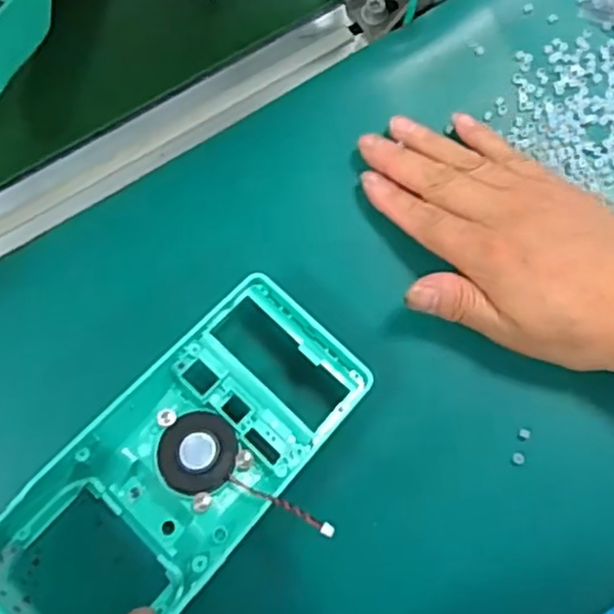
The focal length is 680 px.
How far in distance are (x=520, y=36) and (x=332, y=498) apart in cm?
27.1

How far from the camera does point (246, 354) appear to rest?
0.352 meters

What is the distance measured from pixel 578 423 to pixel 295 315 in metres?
0.147

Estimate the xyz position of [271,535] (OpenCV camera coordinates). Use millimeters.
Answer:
(-15, 100, 329)

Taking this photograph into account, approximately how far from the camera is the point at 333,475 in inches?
13.23

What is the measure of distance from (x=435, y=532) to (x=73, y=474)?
171 millimetres

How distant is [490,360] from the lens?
34.4 centimetres

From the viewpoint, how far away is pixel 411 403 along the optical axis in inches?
13.56

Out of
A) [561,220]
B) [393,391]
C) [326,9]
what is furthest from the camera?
[326,9]

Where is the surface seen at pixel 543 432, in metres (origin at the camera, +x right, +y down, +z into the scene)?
(0.116, 0.060, 0.339)

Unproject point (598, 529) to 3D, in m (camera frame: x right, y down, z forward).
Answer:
(0.138, 0.103, 0.333)

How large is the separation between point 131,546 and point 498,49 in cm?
32.2

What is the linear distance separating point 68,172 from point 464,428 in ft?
0.842

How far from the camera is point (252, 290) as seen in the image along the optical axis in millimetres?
337

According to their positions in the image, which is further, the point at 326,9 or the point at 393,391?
the point at 326,9

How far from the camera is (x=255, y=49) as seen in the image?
397 millimetres

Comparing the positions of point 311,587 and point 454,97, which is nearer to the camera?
point 311,587

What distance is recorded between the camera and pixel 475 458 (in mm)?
342

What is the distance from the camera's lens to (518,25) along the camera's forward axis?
0.372 metres

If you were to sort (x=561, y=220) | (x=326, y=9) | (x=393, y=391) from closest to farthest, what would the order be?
(x=561, y=220), (x=393, y=391), (x=326, y=9)

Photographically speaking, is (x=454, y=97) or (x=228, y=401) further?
(x=454, y=97)

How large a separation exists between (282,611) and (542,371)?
0.162 meters

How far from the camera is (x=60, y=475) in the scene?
0.335 meters
